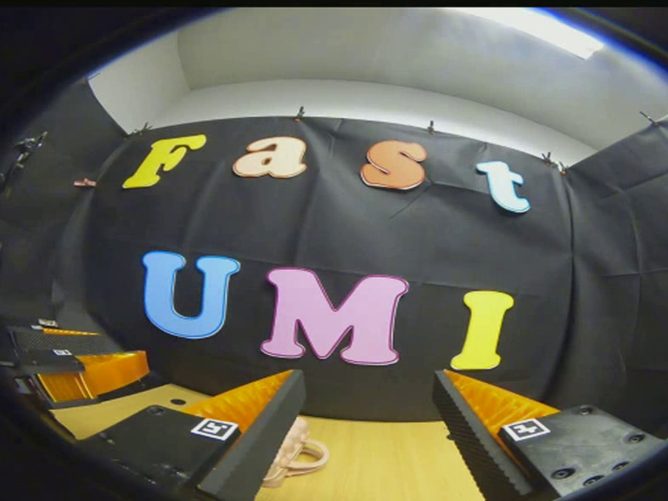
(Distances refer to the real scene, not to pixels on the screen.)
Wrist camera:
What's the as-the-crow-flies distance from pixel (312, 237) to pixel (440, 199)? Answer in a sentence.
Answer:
Pixel (312, 237) and pixel (440, 199) are 395mm apart.
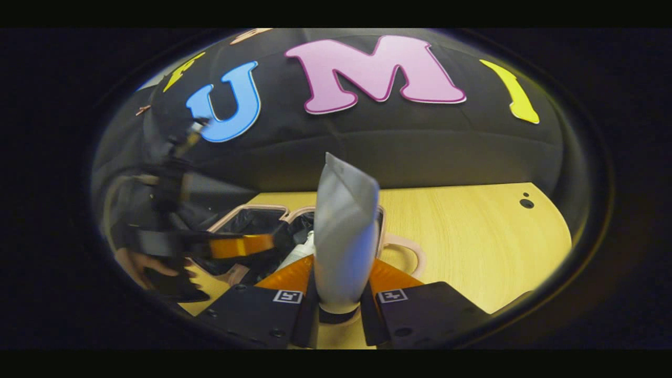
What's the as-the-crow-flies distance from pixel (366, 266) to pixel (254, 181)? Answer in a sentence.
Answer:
Pixel (366, 266) and pixel (254, 181) are 639mm apart.
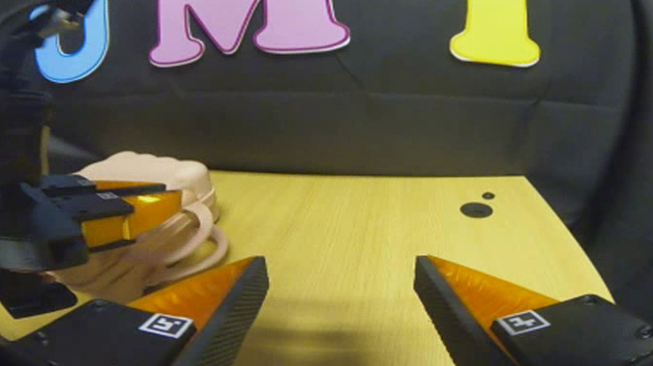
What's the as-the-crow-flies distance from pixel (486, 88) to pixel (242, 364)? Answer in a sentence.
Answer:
Pixel (486, 88) and pixel (242, 364) are 591mm apart.
